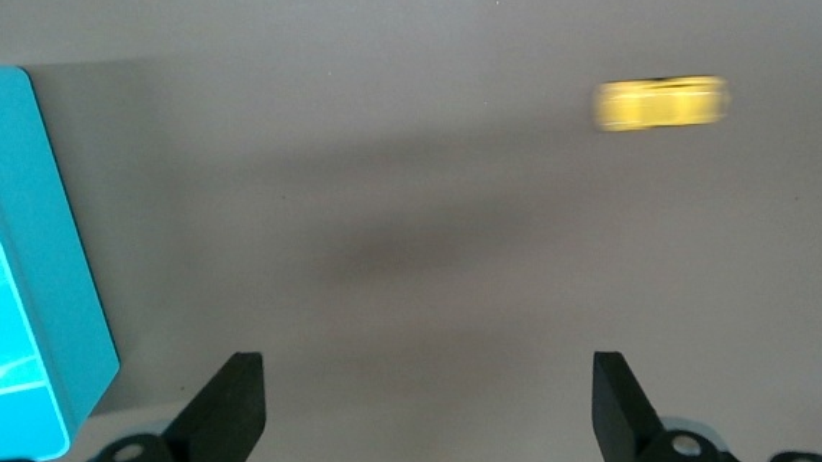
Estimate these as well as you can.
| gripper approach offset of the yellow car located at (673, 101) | 14.5 inches |
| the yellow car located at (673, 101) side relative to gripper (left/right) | right |
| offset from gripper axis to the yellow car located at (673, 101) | right 8.1 inches / up 3.0 inches |
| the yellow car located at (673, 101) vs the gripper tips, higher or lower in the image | higher |
